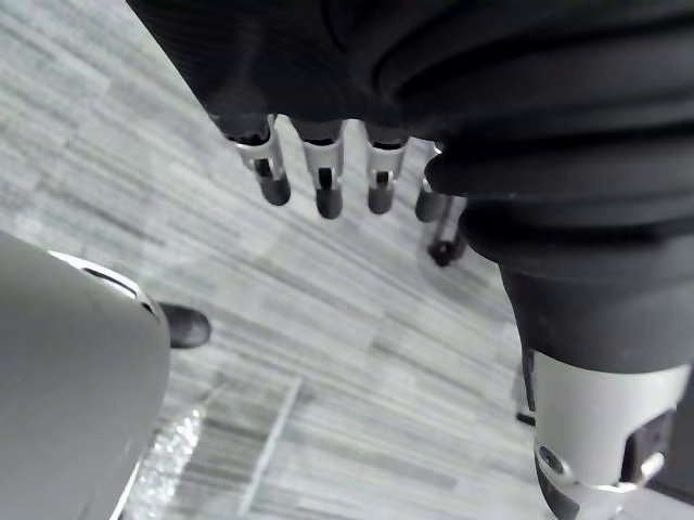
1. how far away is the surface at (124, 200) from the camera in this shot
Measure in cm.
54.7
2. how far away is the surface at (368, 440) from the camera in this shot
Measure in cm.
71.3
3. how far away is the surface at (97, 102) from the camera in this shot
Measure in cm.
54.0
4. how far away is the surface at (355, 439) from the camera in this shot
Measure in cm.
70.0
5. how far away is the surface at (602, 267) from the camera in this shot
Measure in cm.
7.4
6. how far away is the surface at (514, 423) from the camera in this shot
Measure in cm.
91.0
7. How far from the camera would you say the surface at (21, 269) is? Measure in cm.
14.1
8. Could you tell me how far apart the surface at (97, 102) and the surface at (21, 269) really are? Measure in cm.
56.1
